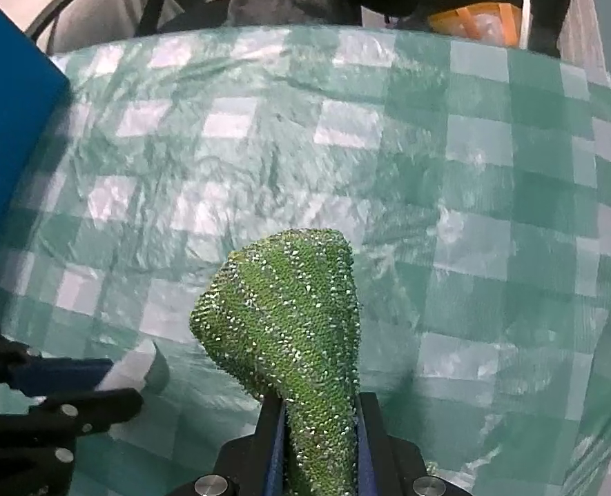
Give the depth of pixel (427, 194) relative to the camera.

199 mm

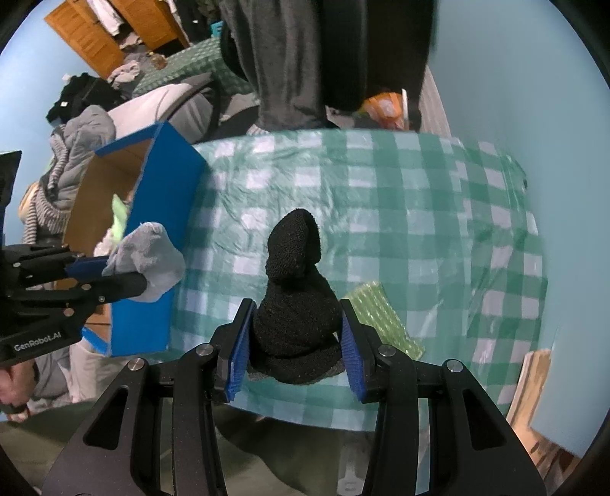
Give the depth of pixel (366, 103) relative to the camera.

729 mm

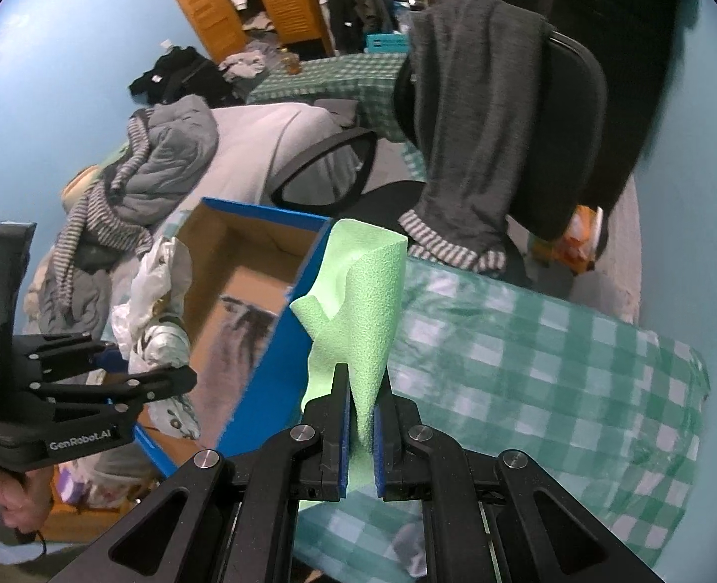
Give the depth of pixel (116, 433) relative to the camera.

94 mm

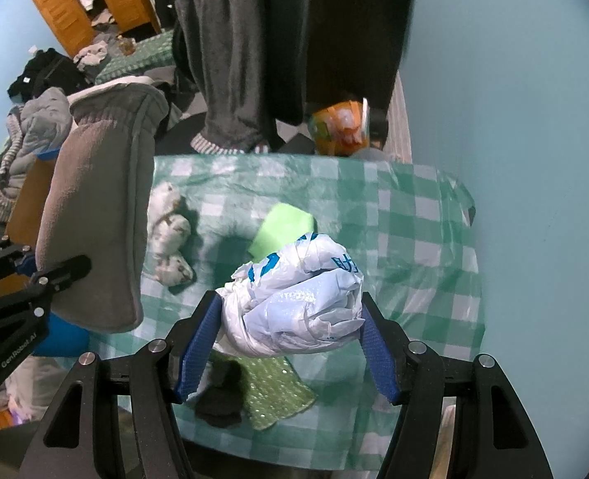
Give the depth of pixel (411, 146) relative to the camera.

654 mm

